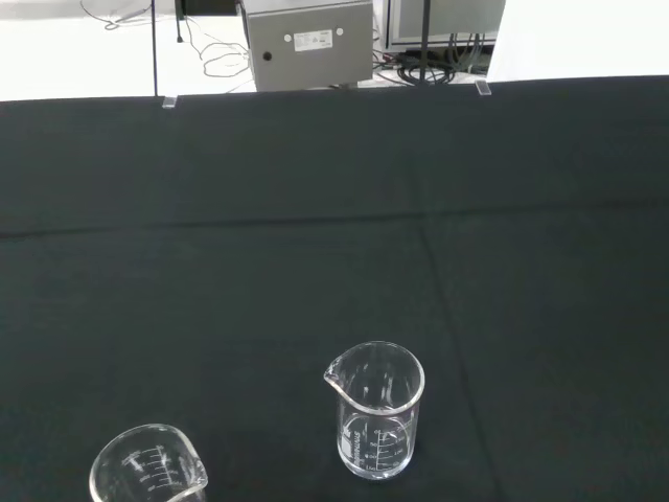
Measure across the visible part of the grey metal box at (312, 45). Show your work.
Real size ~ 39.6 cm
Opposite edges: (250, 45), (371, 45)
Apparent size = 371 - 250 = 121 px
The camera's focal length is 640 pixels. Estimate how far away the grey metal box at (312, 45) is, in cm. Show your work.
Distance = focal length * real size / apparent size = 640 * 39.6 / 121 = 209.5 cm
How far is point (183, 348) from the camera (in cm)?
62.7
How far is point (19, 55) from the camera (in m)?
2.629
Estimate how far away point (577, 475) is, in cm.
52.6
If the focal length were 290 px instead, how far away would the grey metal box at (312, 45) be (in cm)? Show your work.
Distance = focal length * real size / apparent size = 290 * 39.6 / 121 = 94.9 cm
